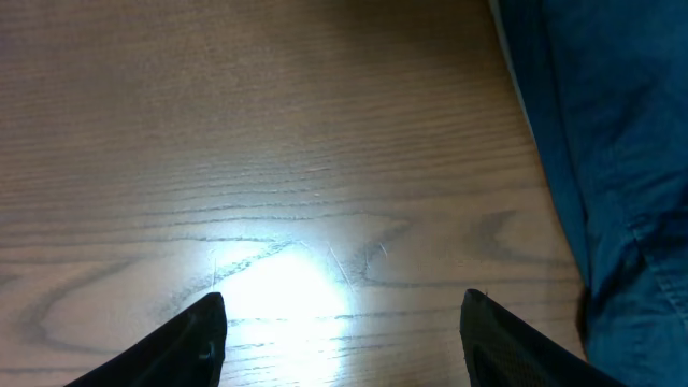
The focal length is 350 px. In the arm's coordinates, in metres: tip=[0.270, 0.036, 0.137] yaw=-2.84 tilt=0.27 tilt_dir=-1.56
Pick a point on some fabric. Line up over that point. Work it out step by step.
Fabric: pixel (598, 53)
Spot straight below the gripper: (324, 206)
Offset right in the picture: about 0.176 m
Offset up in the picture: about 0.101 m
Picture right, in the arm's axes = (cos(yaw), sin(yaw)) = (cos(-2.84), sin(-2.84)) = (-0.955, -0.297)
Picture up, in the arm's axes = (-sin(yaw), cos(yaw)) = (0.297, -0.955)
Move = offset right * picture right + offset up * picture up = 0.176 * (-0.955, -0.297) + 0.101 * (0.297, -0.955) = (-0.138, -0.149) m
New position = tip + move = (0.270, 0.036) + (-0.138, -0.149) = (0.132, -0.113) m
Length of the move = sqrt((-0.138)^2 + (-0.149)^2) = 0.203 m
Lined up before moving (within 0.02 m)? 0.203 >= 0.02, so no
